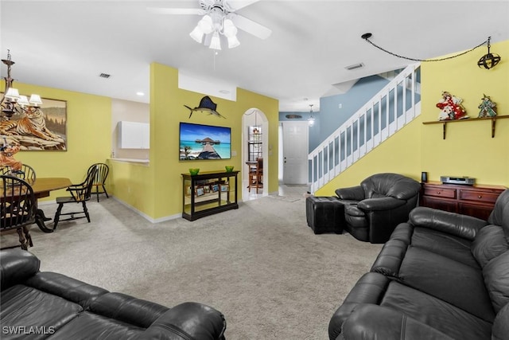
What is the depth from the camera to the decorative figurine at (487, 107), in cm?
307.0
